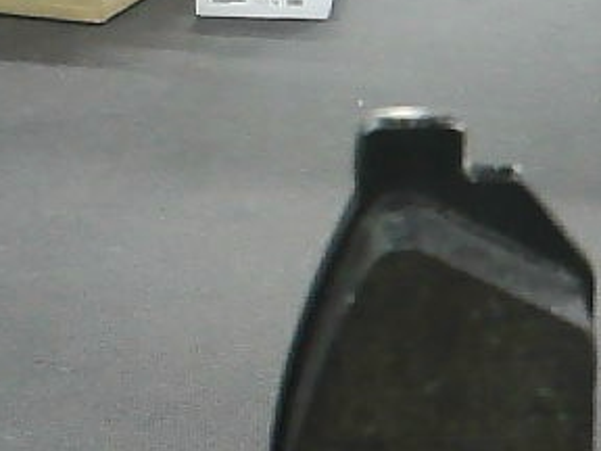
pixel <268, 257> camera depth	26.7 inches
pixel <232, 128> range from camera	34.0 inches
farther item, pixel <165, 203> vs pixel <422, 49>	pixel <422, 49>
